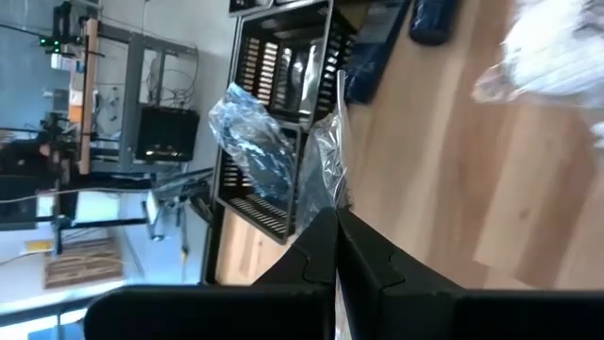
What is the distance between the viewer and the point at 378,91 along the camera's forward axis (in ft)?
0.930

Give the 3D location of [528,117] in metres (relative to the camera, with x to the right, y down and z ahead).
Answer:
(0.146, -0.036, 0.196)

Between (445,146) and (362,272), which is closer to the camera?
(362,272)

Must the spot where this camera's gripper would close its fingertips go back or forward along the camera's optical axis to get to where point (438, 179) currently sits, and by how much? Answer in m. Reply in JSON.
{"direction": "forward", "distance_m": 0.131}

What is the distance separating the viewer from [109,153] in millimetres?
2953

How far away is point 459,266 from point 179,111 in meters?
2.902

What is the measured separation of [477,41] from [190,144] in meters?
2.921

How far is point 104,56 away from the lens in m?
2.882

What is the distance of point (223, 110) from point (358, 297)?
286 mm

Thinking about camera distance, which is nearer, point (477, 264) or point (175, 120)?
point (477, 264)

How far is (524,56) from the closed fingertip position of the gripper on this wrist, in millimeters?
162

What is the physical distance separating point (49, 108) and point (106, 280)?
2.751 m

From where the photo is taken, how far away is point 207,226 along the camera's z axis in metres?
0.495

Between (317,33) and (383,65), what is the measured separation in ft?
0.316

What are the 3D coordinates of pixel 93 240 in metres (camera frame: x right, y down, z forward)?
(-3.095, 0.990, 4.455)

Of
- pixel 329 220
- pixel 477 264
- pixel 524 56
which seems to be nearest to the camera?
pixel 329 220

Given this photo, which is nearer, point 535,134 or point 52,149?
point 535,134

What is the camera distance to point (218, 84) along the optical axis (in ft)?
8.219

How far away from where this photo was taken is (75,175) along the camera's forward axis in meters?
2.910

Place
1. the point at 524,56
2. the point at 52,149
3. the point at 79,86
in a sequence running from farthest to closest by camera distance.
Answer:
the point at 52,149 → the point at 79,86 → the point at 524,56

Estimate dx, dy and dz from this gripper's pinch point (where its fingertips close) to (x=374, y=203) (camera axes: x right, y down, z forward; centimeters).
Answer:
(5.5, 0.9, 17.6)

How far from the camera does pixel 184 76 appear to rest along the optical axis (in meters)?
3.037

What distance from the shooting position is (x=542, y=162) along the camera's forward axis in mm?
191

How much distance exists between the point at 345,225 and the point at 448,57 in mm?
209

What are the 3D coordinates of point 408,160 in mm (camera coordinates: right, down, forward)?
(89, -11, 261)

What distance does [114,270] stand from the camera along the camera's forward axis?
4.522m

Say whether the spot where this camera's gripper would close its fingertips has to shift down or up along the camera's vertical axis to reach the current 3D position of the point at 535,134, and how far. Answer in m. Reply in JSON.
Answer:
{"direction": "up", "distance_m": 0.044}
